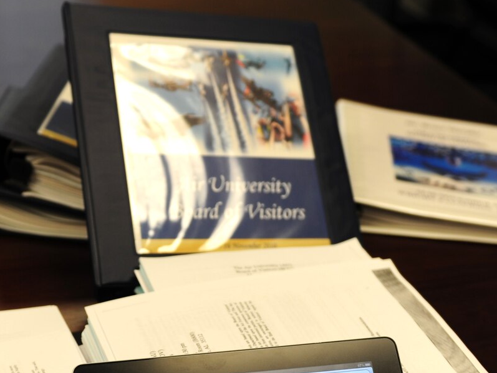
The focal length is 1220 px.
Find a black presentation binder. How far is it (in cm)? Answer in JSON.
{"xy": [208, 115], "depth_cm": 116.9}
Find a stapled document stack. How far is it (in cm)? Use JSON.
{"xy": [318, 315], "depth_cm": 99.3}
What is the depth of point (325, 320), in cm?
98.8
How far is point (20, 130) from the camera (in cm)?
114.2
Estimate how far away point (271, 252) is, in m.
1.114
